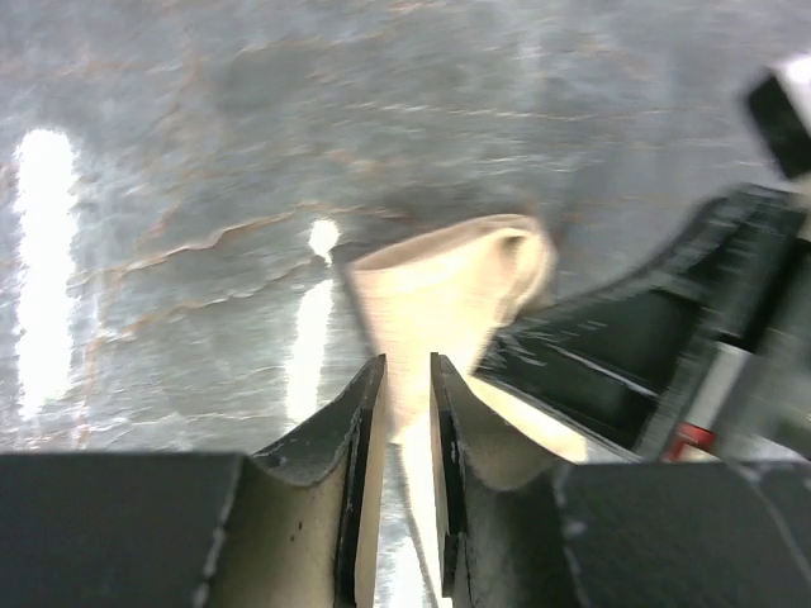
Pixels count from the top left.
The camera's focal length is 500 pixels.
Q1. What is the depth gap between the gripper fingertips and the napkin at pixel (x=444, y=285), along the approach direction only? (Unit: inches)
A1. 1.7 in

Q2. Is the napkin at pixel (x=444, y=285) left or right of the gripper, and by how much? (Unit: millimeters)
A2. right by 13 mm

